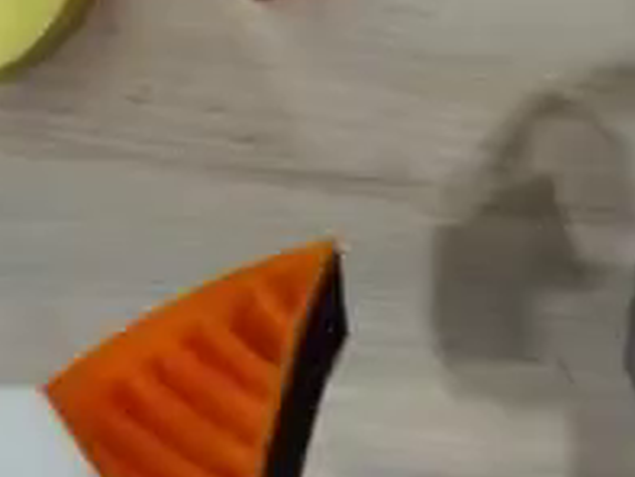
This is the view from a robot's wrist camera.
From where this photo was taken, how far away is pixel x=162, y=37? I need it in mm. Approximately 389 millimetres.
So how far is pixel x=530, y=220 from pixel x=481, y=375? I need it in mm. About 52 millimetres apart.
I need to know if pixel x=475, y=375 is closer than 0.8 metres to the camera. Yes
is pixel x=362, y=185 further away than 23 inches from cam No
